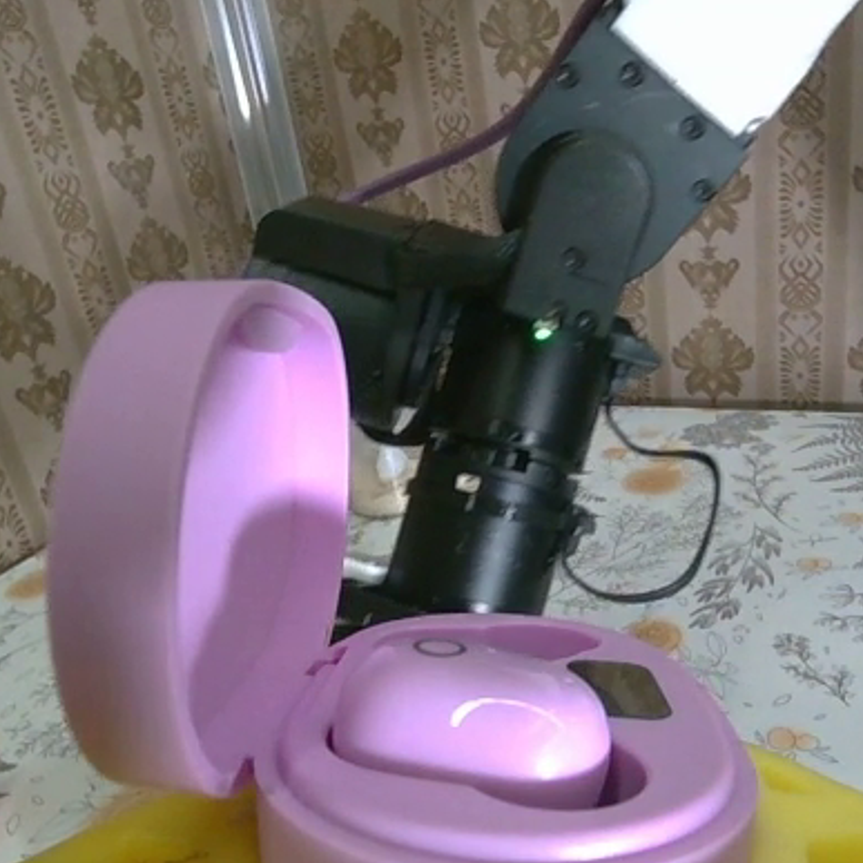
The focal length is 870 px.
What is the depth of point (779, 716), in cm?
36.5
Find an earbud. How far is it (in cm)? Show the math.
Location: (511, 723)
Opposite edges: (341, 687), (609, 749)
Span in the image = √((609 - 341)² + (749 - 687)²) = 275 px
Physical span ≈ 2.1 cm
Depth = focal length × physical span / span in the image = 870 × 2.1 / 275 = 6.6 cm
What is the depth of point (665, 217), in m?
0.252
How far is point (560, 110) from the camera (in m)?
0.242
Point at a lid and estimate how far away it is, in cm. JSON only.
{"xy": [204, 672], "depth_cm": 7.6}
